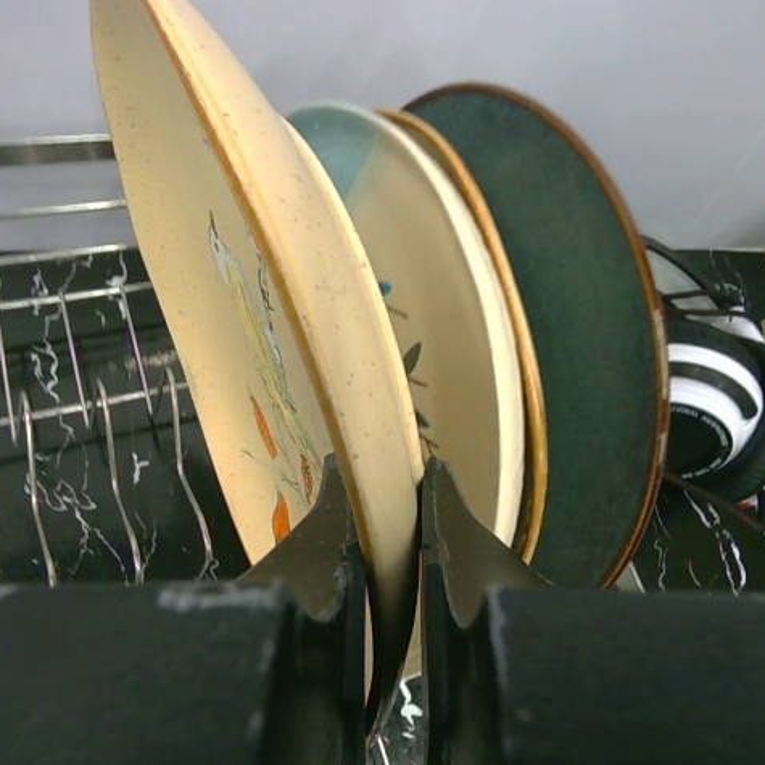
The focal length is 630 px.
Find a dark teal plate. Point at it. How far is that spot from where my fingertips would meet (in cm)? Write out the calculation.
Where the fingertips would meet: at (396, 475), depth ~ 14.9 cm
Dark teal plate: at (564, 224), depth ~ 19.0 cm
Forward = object depth - fingertip depth = 19.0 - 14.9 = 4.1 cm
Right of the fingertips ~ 5.0 cm
Down from the fingertips ~ -7.0 cm
Total distance = sqrt(forward**2 + right**2 + down**2) = sqrt(4.1**2 + 5.0**2 + (-7.0)**2) = 9.5 cm
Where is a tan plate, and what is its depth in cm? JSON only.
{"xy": [427, 137], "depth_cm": 19.3}
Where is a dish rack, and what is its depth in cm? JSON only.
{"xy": [16, 345], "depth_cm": 32.6}
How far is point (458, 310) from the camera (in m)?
0.173
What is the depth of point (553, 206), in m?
0.192
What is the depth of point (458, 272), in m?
0.171
